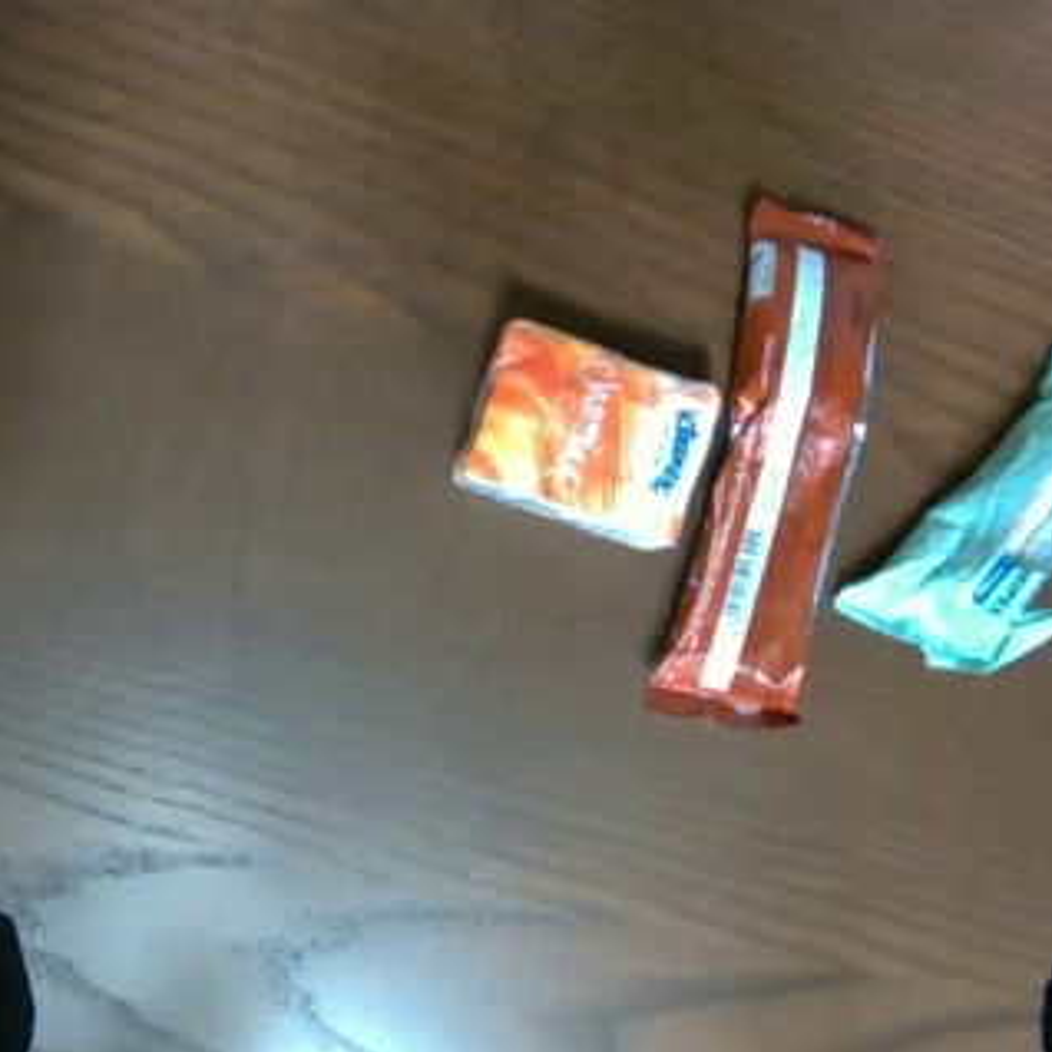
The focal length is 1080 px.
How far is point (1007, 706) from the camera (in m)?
0.391
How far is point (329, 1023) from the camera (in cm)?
36.4
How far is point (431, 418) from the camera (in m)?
0.357
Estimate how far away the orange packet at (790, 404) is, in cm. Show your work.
True size ≈ 17.1 cm
Opposite edges: (722, 719), (830, 221)
Apparent size = sqrt((830 - 722)^2 + (719 - 221)^2) = 510 px
Distance from the camera = focal length * true size / apparent size = 1080 * 17.1 / 510 = 36.2 cm
